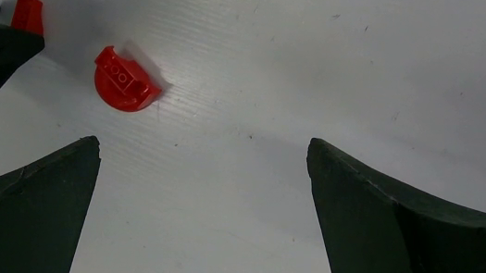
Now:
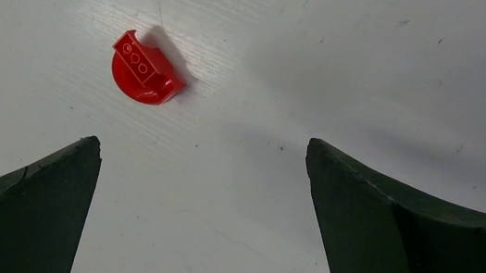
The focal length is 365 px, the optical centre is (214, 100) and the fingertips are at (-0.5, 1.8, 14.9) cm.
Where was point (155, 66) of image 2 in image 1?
[133, 74]
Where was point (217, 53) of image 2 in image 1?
[186, 59]
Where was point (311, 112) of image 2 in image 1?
[273, 101]
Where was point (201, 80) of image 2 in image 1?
[174, 84]
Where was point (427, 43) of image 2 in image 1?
[356, 30]
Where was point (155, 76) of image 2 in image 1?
[134, 83]
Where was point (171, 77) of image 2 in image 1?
[148, 83]
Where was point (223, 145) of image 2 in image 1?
[200, 141]
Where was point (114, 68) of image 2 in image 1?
[96, 80]
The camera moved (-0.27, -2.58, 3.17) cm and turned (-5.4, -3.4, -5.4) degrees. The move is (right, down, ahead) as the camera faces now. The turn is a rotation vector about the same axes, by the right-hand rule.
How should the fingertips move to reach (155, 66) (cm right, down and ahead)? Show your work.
Match in image 1: (133, 74)
Lens distortion: small
Corrected for the turn = (133, 74) rotated by (5.4, 3.4, 5.4) degrees = (159, 33)
Parallax in y = 33 - 66 = -33 px
Pixels from centre = 33 - 100 = -67 px
Depth = (focal length · move down - pixels from centre · move ahead) / parallax = (365 · (-2.58) - (-67) · 3.17) / (-33) = (-941.7 - (-212.39)) / (-33) = -729.31 / (-33) = 22.1 cm
Right of the camera = (x - centre x) · depth / focal length = (155 - 214) · 22.1 / 365 = -3.6 cm
Down from the camera = (y - centre y) · depth / focal length = (66 - 100) · 22.1 / 365 = -2.1 cm
Offset = (right, down, depth) - fingertips = (-3.6, -2.1, 22.1) - (-0.5, 1.8, 14.9) = (-3.1, -3.9, 7.2) cm
Would the fingertips close on that exact spot? no
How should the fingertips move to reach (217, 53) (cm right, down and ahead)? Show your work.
Match in image 1: (186, 59)
Lens distortion: small
Corrected for the turn = (186, 59) rotated by (5.4, 3.4, 5.4) degrees = (213, 22)
Parallax in y = 22 - 53 = -31 px
Pixels from centre = 22 - 100 = -78 px
Depth = (focal length · move down - pixels from centre · move ahead) / parallax = (365 · (-2.58) - (-78) · 3.17) / (-31) = (-941.7 - (-247.26)) / (-31) = -694.44 / (-31) = 22.4 cm
Right of the camera = (x - centre x) · depth / focal length = (217 - 214) · 22.4 / 365 = 0.2 cm
Down from the camera = (y - centre y) · depth / focal length = (53 - 100) · 22.4 / 365 = -2.9 cm
Offset = (right, down, depth) - fingertips = (0.2, -2.9, 22.4) - (-0.5, 1.8, 14.9) = (0.7, -4.7, 7.5) cm
Would the fingertips close on that exact spot? no
